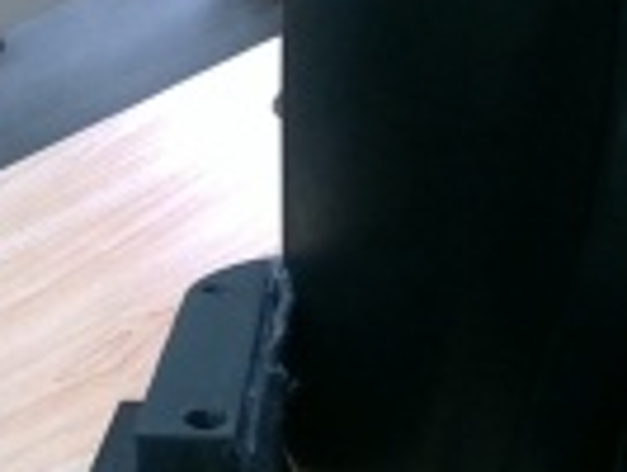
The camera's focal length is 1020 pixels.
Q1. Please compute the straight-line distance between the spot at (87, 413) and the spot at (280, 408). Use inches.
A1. 12.4 inches.

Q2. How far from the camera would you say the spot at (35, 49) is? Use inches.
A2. 85.2 inches.

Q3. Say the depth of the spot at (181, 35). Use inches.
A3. 81.4 inches.

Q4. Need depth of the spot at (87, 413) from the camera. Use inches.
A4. 15.5 inches.

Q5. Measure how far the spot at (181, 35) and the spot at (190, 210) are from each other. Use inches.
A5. 64.5 inches.

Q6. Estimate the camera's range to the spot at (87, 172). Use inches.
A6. 21.2 inches.

